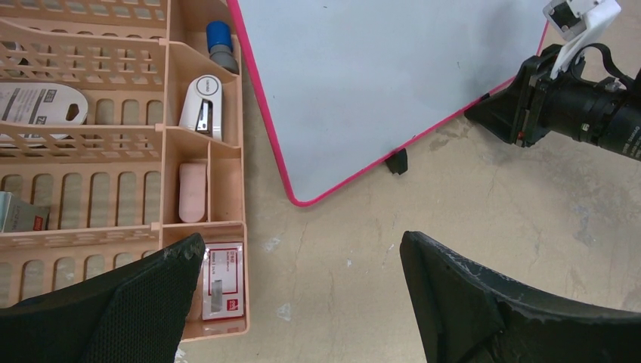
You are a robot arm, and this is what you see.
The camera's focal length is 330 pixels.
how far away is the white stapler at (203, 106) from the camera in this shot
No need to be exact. 311 mm
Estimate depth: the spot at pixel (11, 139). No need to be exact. 256 mm
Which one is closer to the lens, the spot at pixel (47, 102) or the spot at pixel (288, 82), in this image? the spot at pixel (288, 82)
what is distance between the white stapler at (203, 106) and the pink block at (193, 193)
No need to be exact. 86 mm
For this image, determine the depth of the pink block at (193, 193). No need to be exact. 290 mm
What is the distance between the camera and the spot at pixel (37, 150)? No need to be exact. 279 mm
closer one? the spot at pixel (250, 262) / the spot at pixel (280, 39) the spot at pixel (280, 39)
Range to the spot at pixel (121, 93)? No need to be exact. 342 mm
